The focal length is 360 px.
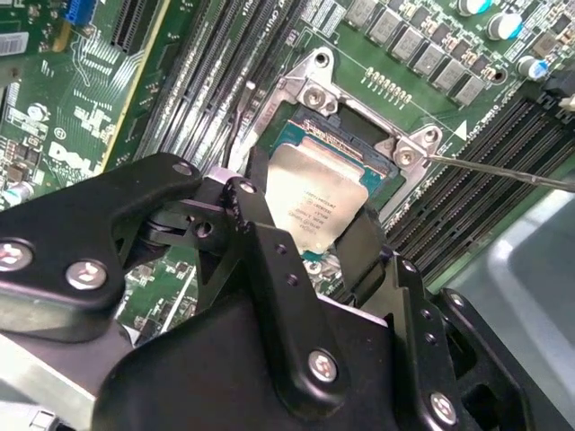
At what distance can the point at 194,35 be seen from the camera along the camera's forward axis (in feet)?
0.445

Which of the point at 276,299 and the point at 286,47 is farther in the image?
the point at 286,47

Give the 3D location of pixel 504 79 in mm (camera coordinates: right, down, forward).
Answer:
(86, -53, 139)

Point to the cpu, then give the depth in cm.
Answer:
(322, 198), 14.5 cm

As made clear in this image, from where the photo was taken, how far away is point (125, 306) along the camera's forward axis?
21.2 centimetres

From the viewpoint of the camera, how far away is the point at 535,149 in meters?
0.149

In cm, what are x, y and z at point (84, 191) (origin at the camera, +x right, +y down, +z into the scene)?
(-4.4, -0.5, 7.7)

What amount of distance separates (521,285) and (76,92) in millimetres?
210

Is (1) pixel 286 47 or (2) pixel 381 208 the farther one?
(2) pixel 381 208

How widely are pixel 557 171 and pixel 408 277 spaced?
0.098 metres

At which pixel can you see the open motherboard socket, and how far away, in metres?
(353, 125), 0.149 metres

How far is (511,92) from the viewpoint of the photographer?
14.1cm

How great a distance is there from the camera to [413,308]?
0.305 feet

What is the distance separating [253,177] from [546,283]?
12.8 cm

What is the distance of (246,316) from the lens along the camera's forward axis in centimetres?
7.3

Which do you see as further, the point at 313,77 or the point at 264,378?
the point at 313,77

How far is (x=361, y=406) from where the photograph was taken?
0.216 ft

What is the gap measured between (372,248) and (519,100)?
8.5cm

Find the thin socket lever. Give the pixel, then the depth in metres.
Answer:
(503, 171), 0.114 metres

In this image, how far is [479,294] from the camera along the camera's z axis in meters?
0.170
